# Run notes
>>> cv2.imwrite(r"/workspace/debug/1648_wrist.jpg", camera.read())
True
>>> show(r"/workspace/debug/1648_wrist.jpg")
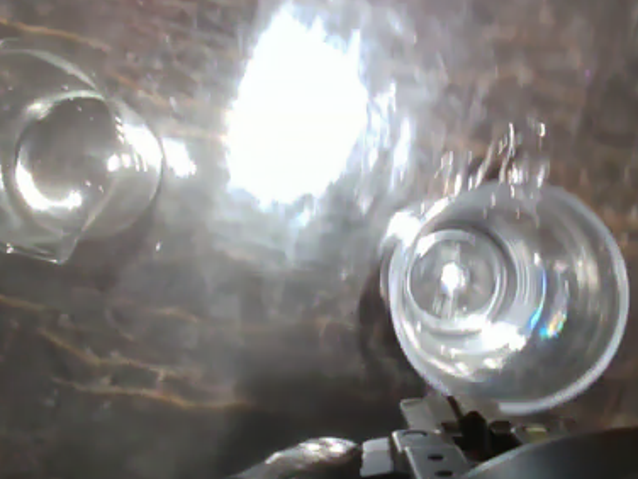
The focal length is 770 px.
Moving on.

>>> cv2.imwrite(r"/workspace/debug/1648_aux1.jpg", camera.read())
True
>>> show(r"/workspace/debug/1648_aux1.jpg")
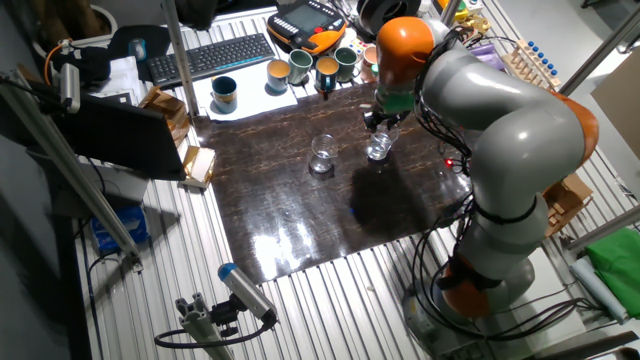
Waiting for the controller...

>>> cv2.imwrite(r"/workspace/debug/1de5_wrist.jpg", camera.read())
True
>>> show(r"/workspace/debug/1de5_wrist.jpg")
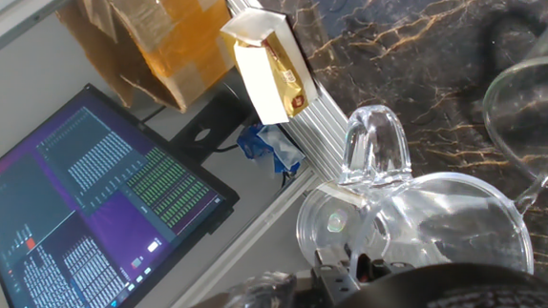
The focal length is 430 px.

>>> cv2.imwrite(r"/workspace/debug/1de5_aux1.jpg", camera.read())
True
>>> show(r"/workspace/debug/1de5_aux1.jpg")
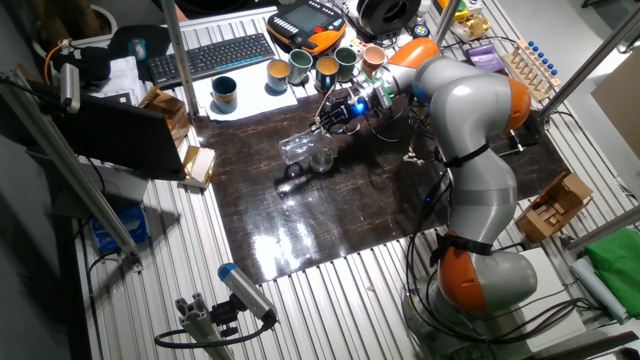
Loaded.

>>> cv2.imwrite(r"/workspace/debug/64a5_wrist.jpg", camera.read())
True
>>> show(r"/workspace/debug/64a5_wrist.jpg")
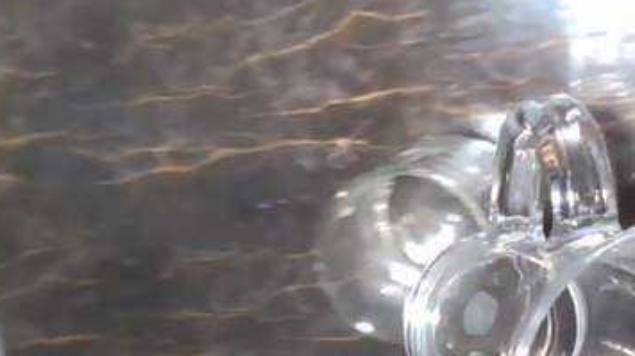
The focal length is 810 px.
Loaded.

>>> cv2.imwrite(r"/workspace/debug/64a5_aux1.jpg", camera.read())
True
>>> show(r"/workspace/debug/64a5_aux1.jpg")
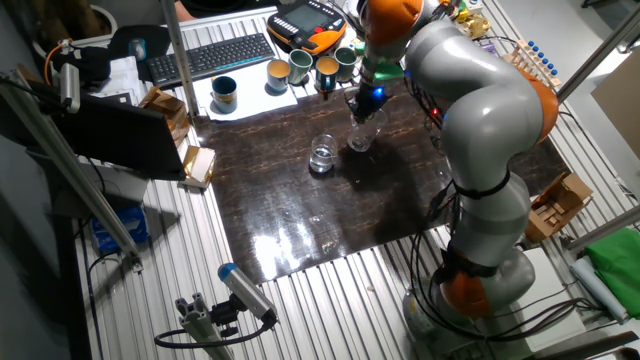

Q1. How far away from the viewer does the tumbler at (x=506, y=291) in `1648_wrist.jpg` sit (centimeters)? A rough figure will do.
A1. About 40 centimeters.

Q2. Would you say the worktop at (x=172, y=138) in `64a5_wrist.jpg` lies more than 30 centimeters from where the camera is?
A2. yes

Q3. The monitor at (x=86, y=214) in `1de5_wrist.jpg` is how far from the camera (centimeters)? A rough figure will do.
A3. 67 centimeters.

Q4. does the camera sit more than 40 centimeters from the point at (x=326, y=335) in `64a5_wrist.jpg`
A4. yes

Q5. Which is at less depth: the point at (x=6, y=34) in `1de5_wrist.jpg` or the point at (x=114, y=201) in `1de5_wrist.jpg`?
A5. The point at (x=6, y=34) in `1de5_wrist.jpg` is closest.

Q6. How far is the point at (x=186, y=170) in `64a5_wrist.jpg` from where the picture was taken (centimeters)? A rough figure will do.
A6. About 53 centimeters.

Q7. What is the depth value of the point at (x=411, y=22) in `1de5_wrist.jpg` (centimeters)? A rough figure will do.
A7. Looks like 37 centimeters.

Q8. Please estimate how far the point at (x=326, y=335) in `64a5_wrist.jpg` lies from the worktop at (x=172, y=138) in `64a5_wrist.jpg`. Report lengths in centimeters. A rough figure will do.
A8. About 16 centimeters apart.

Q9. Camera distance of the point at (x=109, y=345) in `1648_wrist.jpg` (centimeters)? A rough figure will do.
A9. Close to 42 centimeters.

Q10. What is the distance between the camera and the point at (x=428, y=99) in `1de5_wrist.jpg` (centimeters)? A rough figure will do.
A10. Estimated at 42 centimeters.

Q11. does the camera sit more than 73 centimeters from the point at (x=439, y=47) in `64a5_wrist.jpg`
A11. no

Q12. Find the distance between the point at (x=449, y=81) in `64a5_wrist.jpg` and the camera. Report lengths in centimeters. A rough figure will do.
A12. The point at (x=449, y=81) in `64a5_wrist.jpg` sits about 45 centimeters away.

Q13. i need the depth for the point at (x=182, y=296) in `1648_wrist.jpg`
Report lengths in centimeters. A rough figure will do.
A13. Maybe 42 centimeters.

